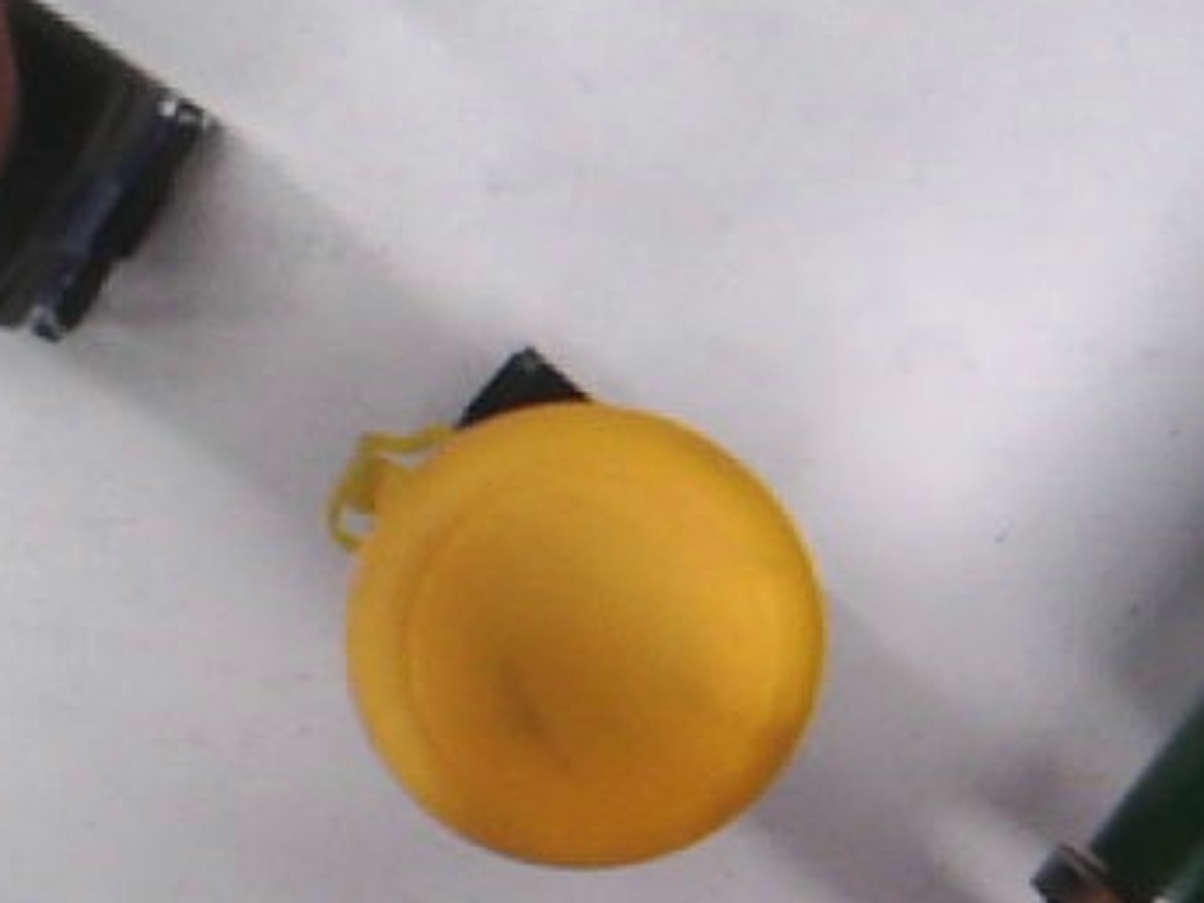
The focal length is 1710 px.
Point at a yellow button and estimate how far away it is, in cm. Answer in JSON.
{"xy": [589, 621], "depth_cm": 13.6}
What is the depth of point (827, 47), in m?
0.20
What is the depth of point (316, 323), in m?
0.20
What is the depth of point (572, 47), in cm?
20.0
